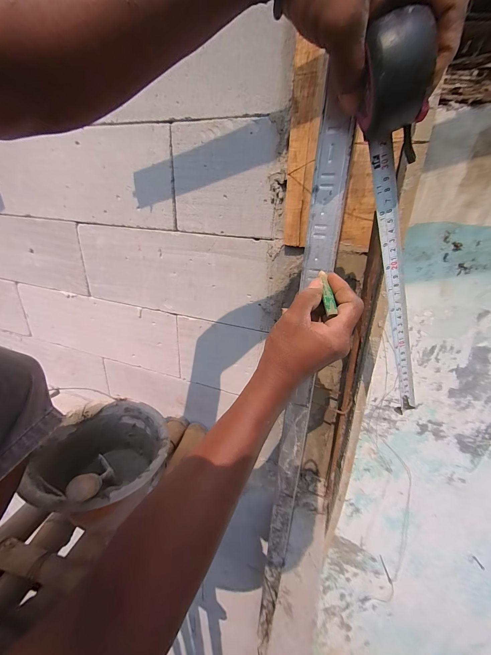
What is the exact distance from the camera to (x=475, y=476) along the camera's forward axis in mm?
649

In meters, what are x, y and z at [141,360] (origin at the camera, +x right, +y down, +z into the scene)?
(-0.313, 0.101, 0.795)

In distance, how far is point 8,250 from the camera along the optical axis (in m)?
0.80

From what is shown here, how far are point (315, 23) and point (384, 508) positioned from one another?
1034 millimetres

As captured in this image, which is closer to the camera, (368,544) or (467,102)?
(467,102)

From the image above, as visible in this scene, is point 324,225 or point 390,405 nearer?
point 324,225

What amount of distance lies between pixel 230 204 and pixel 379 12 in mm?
379

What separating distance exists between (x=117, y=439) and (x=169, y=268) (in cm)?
43.6

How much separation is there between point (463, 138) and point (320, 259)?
0.38 metres

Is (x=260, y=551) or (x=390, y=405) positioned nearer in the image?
(x=390, y=405)

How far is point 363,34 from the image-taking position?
0.568 feet

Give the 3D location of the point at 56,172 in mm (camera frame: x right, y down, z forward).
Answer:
(-466, -384, 648)

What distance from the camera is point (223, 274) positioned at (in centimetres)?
59.2

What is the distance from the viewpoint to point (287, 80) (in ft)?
1.37

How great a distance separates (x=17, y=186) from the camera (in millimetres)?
711

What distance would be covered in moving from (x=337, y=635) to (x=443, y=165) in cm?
180.3

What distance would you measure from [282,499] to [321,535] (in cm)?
23.0

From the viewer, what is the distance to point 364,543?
34.66 inches

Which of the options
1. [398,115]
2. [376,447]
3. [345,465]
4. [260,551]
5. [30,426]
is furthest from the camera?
[260,551]

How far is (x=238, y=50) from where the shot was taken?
1.466 ft

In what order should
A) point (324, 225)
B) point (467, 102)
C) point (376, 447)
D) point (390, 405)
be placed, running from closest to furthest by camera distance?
point (324, 225), point (467, 102), point (390, 405), point (376, 447)

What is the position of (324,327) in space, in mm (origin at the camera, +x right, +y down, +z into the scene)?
(76, 0, 252)

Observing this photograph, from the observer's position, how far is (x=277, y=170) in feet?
1.53
